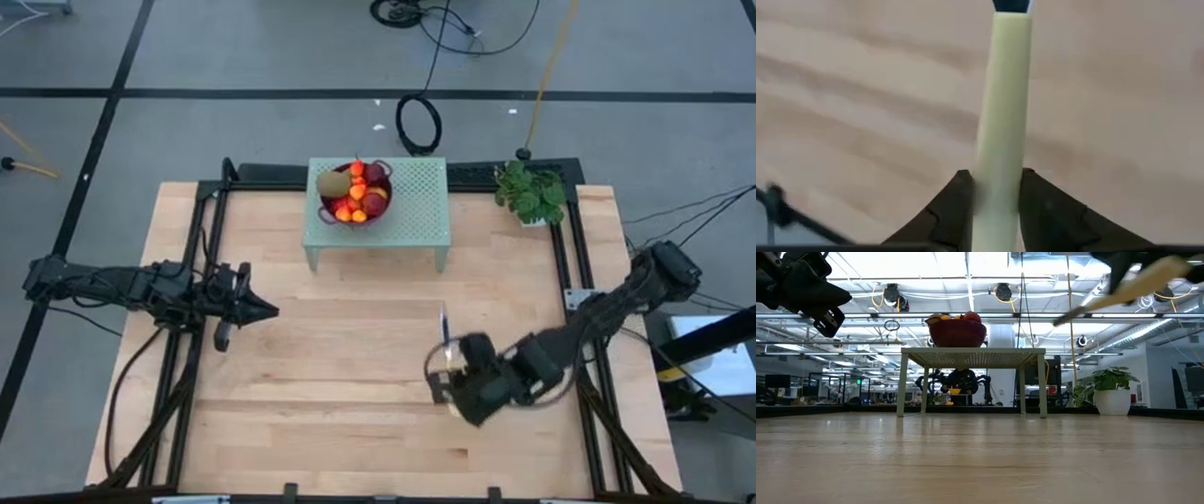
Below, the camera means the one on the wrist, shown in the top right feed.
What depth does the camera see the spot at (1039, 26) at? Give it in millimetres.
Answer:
About 230 millimetres.
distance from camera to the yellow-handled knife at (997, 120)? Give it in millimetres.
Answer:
About 103 millimetres.
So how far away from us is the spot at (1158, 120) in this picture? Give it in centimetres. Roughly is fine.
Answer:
About 21 centimetres.
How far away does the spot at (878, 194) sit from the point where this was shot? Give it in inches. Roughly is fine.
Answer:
About 13 inches.
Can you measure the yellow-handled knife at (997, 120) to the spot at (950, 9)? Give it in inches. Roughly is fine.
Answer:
About 7 inches.
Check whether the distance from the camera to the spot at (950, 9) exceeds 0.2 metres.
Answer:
Yes.
